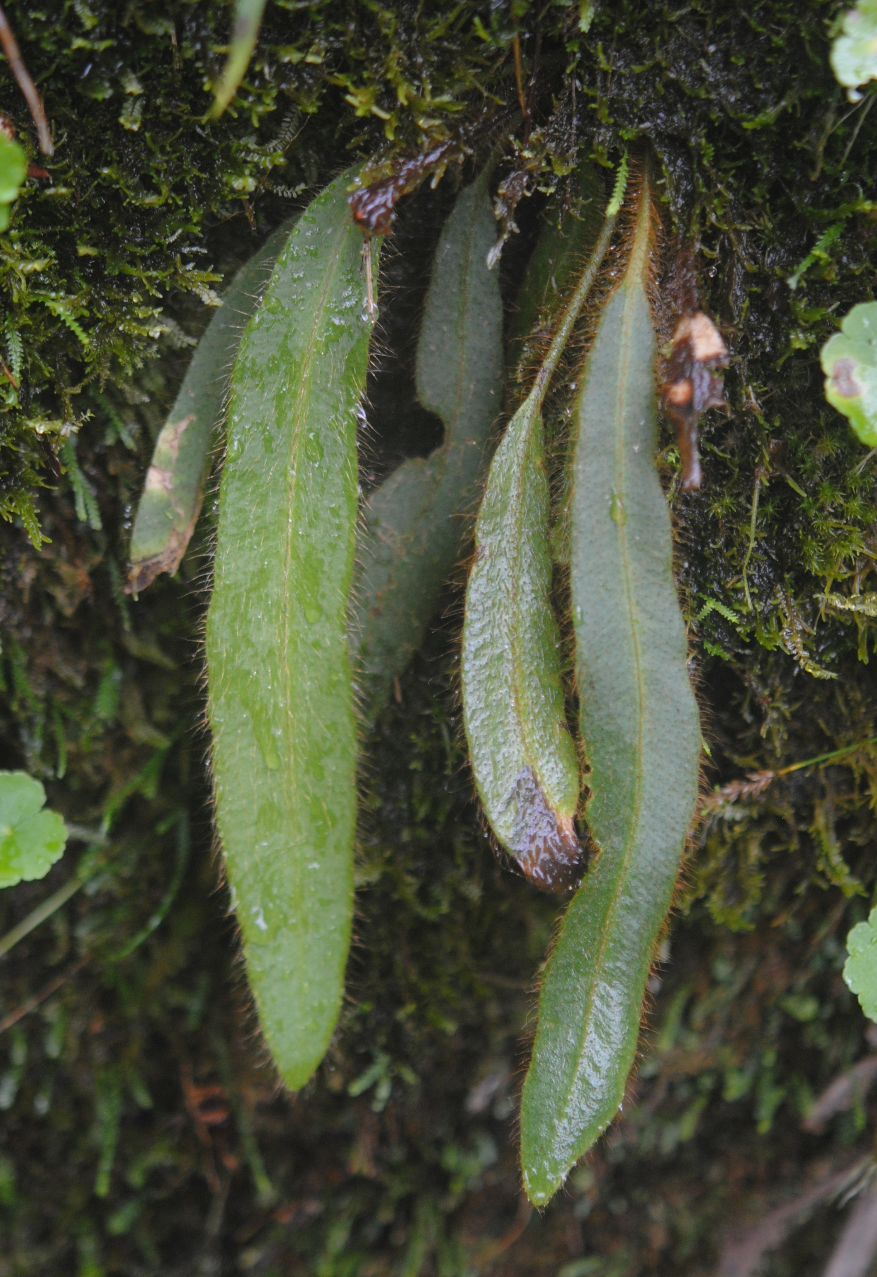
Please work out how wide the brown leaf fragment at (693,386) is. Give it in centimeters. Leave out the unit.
0.7
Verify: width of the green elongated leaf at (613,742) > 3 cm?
No.
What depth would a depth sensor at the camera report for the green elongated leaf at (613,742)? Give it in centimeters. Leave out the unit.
13.3
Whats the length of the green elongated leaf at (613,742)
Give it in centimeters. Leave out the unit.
12.8
